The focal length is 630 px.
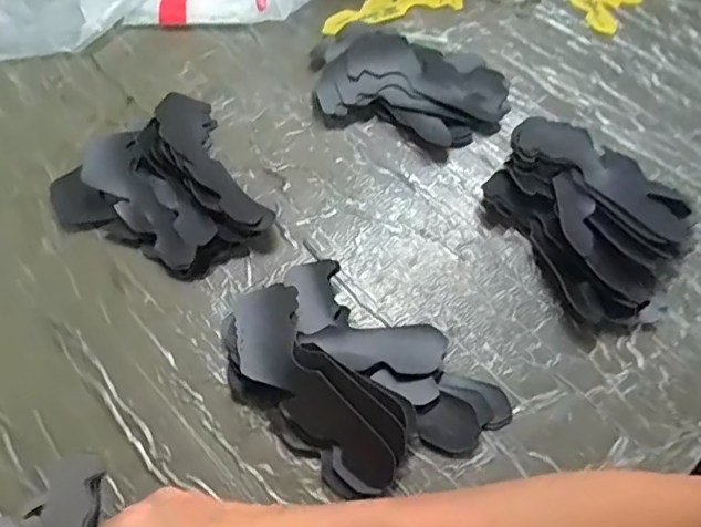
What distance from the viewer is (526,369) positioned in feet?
1.44

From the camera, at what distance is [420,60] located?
1.850 feet

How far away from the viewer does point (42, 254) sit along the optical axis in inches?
19.39

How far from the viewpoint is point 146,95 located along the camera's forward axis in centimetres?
57.6

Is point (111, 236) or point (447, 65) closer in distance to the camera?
point (111, 236)

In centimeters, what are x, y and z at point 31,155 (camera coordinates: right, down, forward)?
(-27.5, -9.3, 54.4)

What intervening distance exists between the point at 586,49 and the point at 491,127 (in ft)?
0.45

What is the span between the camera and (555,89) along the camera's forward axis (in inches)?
22.64

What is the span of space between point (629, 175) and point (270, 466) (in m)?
0.35

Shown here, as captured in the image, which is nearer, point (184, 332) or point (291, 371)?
point (291, 371)

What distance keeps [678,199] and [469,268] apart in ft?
0.56

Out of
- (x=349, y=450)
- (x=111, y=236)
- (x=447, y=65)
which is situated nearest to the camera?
(x=349, y=450)

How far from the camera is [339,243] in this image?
498 millimetres

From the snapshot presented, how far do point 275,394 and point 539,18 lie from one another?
0.45 metres

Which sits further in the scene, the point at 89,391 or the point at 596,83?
the point at 596,83

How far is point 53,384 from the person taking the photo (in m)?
0.44

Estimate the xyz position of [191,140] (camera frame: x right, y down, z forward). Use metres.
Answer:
(-0.134, -0.104, 0.532)

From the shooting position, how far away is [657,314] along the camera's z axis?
448mm

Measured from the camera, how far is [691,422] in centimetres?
41.2

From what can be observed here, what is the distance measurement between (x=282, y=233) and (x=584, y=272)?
0.753 ft

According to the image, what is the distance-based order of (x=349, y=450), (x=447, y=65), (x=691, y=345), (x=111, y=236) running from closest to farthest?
(x=349, y=450) → (x=691, y=345) → (x=111, y=236) → (x=447, y=65)

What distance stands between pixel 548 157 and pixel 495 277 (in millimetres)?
107

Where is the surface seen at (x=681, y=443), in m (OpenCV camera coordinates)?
(0.213, 0.116, 0.407)
